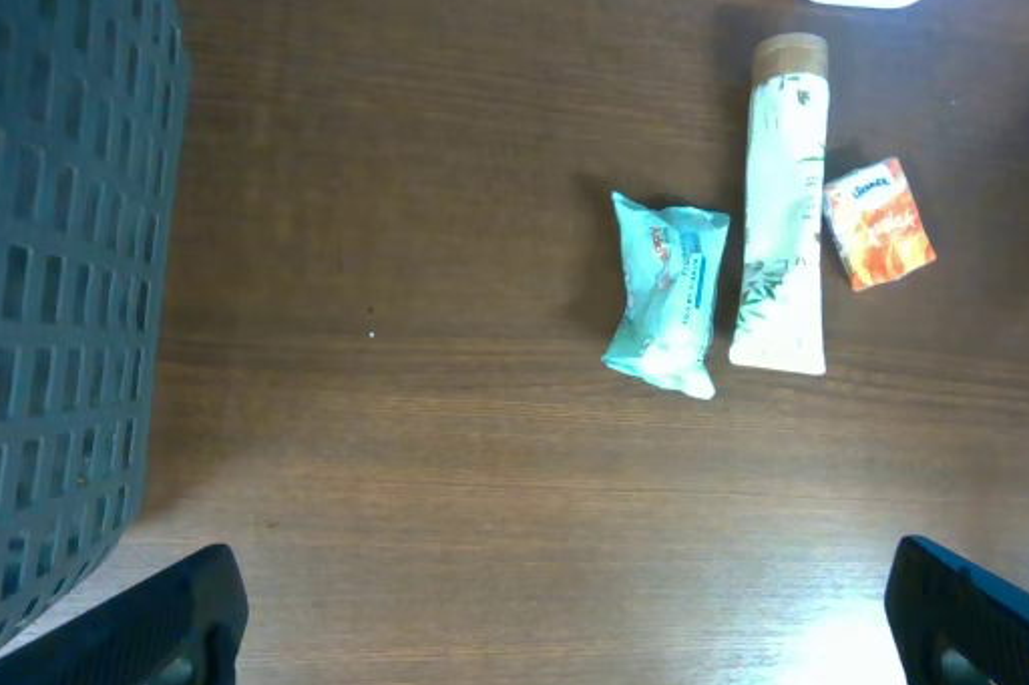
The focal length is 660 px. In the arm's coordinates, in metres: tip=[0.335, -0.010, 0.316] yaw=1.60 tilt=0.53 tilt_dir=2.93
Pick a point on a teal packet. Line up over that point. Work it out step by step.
Teal packet: at (674, 238)
Going straight down, the gripper lands at: (501, 427)
Gap right in the image ≈ 0.102 m
Gap up in the image ≈ 0.118 m
Image right, in the arm's axes = (cos(yaw), sin(yaw)) = (cos(1.60), sin(1.60)) = (-0.029, 1.000)
Image up, in the arm's axes = (-sin(yaw), cos(yaw)) = (-1.000, -0.029)
Move = gap right × image right + gap up × image up = 0.102 × (-0.029, 1.000) + 0.118 × (-1.000, -0.029) = (-0.121, 0.099) m
New position = tip + move = (0.335, -0.010) + (-0.121, 0.099) = (0.214, 0.089) m
Length of the move = √((-0.121)² + 0.099²) = 0.156 m
Already lined up (within 0.02 m)? 0.156 ≥ 0.02, so no
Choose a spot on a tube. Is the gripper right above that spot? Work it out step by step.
Tube: at (780, 304)
Going straight down, the gripper lands at: (501, 427)
Gap right in the image ≈ 0.168 m
Gap up in the image ≈ 0.078 m
Image right, in the arm's axes = (cos(yaw), sin(yaw)) = (cos(1.60), sin(1.60)) = (-0.029, 1.000)
Image up, in the arm's axes = (-sin(yaw), cos(yaw)) = (-1.000, -0.029)
Move = gap right × image right + gap up × image up = 0.168 × (-0.029, 1.000) + 0.078 × (-1.000, -0.029) = (-0.083, 0.166) m
New position = tip + move = (0.335, -0.010) + (-0.083, 0.166) = (0.252, 0.156) m
Length of the move = √((-0.083)² + 0.166²) = 0.186 m
Lined up (within 0.02 m)? 0.186 ≥ 0.02, so no
